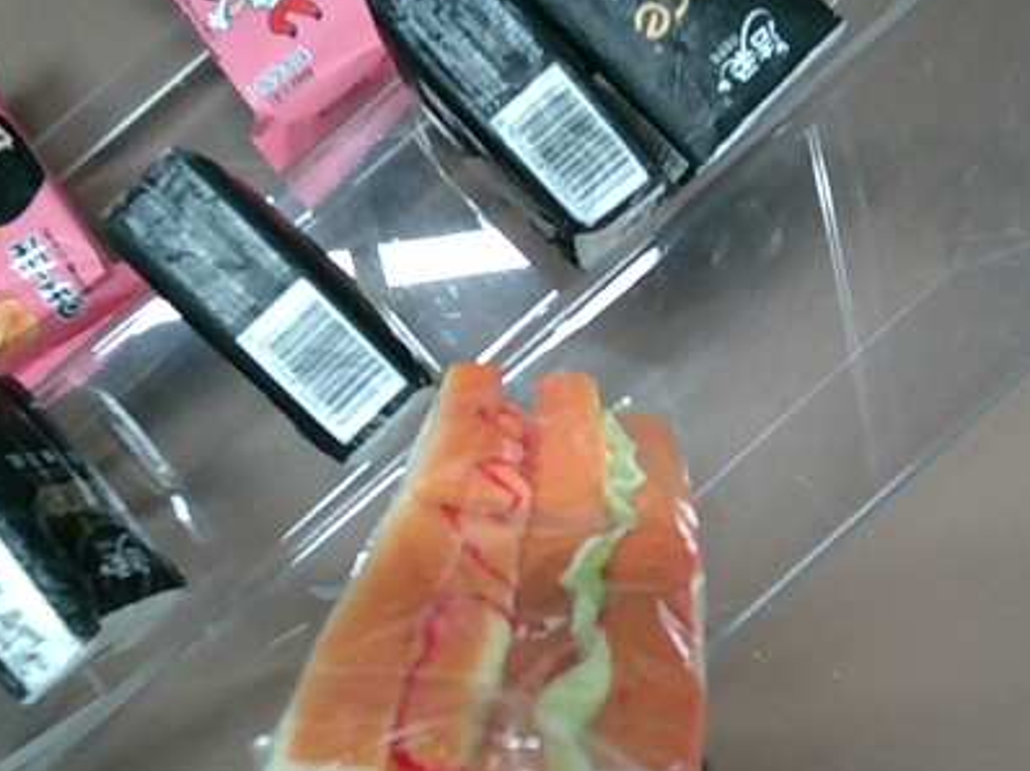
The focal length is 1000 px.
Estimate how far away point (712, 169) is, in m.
0.251
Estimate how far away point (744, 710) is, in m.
0.360
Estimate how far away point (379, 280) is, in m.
0.340
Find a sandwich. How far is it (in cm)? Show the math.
Pixel: (513, 689)
Opposite edges: (283, 720), (705, 720)
Span in the image = 705 - 283 = 422 px
Physical span ≈ 4.8 cm
Depth = focal length × physical span / span in the image = 1000 × 4.8 / 422 = 11.4 cm
